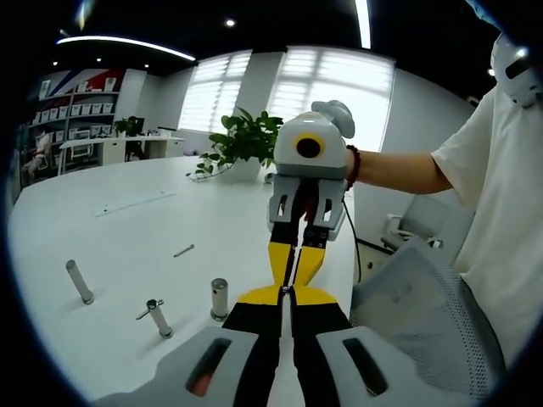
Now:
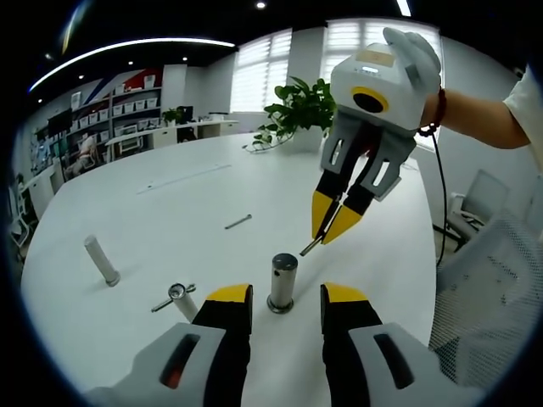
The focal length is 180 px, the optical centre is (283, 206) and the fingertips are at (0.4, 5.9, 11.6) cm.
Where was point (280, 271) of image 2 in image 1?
[217, 290]
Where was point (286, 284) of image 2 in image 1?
[222, 300]
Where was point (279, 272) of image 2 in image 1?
[216, 291]
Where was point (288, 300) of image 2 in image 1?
[225, 311]
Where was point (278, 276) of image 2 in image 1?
[216, 294]
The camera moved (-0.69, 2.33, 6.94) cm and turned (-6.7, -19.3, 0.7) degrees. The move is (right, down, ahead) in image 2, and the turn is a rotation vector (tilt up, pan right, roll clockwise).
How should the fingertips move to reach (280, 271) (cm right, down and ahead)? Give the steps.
In image 1: (217, 290)
Lens distortion: too large to triangulate
Depth by eye: about 12.3 cm
Right of the camera: about -0.2 cm
Down from the camera: about 4.7 cm
Offset = (right, down, depth) - fingertips = (-0.2, 4.7, 12.3) - (0.4, 5.9, 11.6) = (-0.6, -1.2, 0.7) cm
Between the fingers? maybe
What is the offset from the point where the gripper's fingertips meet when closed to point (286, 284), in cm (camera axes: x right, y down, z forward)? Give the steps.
In image 1: (222, 300)
Lens distortion: too large to triangulate
Depth by eye: about 13.2 cm
Right of the camera: about 0.2 cm
Down from the camera: about 6.1 cm
Offset = (right, down, depth) - fingertips = (0.2, 6.1, 13.2) - (0.4, 5.9, 11.6) = (-0.2, 0.2, 1.6) cm
Between the fingers? no
